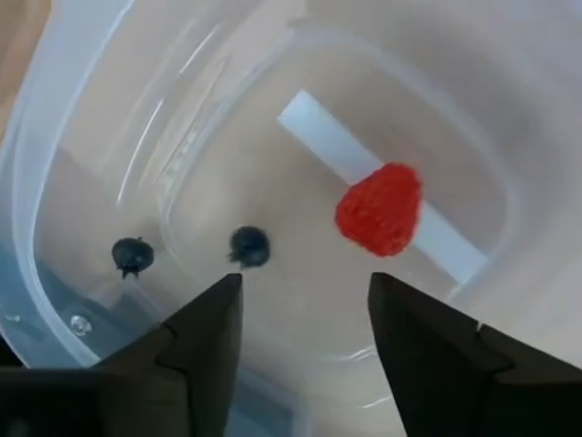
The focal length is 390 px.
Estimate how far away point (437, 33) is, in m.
0.12
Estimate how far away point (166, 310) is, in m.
0.17
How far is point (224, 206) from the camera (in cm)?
14.6
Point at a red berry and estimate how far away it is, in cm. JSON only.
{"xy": [381, 209], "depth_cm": 11.3}
